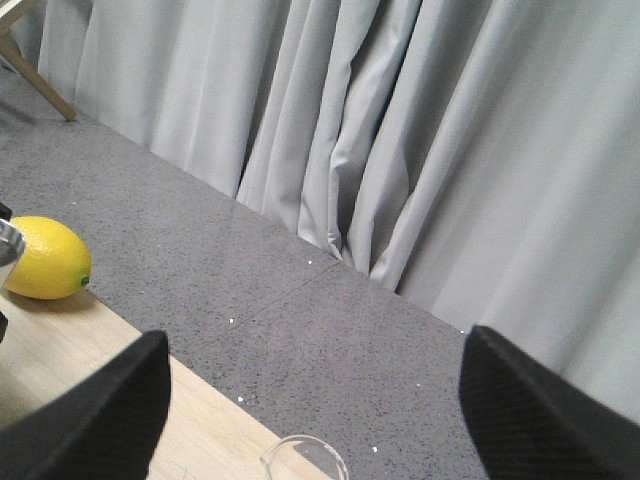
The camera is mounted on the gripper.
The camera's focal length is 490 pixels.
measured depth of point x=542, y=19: 54 centimetres
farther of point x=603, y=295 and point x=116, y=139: point x=116, y=139
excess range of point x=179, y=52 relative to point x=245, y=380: 35 centimetres
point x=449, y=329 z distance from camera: 62 centimetres
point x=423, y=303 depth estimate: 68 centimetres
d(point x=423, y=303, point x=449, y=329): 6 centimetres
